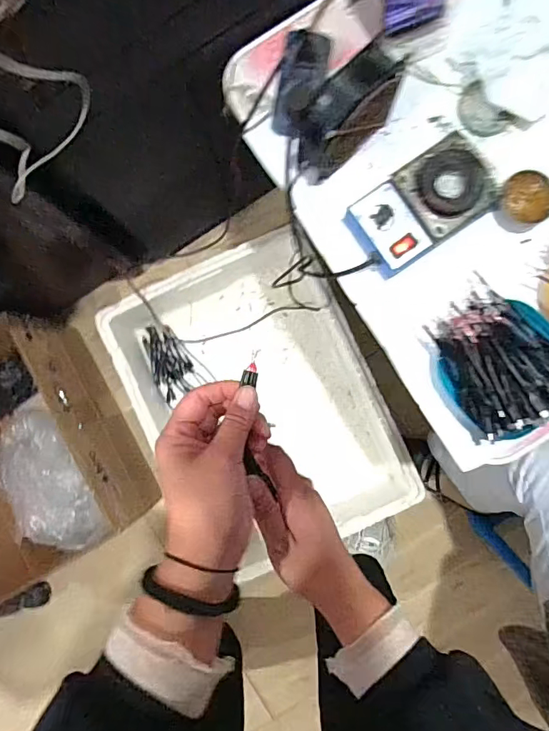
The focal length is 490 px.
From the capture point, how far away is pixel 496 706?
330 millimetres

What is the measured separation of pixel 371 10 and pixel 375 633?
0.648m

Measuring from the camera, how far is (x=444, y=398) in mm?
562

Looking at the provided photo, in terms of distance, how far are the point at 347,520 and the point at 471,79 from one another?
0.720m

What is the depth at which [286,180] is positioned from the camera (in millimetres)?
576

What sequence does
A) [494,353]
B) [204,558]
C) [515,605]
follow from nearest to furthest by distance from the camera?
1. [204,558]
2. [494,353]
3. [515,605]

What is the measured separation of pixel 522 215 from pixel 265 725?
1097mm

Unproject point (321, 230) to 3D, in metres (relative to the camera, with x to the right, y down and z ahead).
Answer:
(0.056, -0.162, 0.584)

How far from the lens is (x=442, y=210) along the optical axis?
1.735ft

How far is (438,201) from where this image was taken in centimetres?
52.8

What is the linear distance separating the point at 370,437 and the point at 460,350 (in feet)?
1.766

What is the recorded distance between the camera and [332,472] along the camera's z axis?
3.451 feet

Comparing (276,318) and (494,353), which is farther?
(276,318)

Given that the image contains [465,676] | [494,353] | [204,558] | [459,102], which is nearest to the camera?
[204,558]

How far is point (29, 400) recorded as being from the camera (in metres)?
1.028

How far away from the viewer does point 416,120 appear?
0.578m

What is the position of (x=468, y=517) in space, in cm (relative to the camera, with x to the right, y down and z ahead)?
(40.0, 31.4, 100.3)

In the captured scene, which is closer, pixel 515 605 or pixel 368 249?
pixel 368 249

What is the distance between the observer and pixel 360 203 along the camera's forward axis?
54.0 centimetres

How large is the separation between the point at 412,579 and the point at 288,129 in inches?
35.71

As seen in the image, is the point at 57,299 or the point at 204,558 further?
the point at 57,299

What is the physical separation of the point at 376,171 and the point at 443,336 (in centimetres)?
21.0

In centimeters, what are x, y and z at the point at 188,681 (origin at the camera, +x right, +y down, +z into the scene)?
(-5.3, 19.6, 30.2)
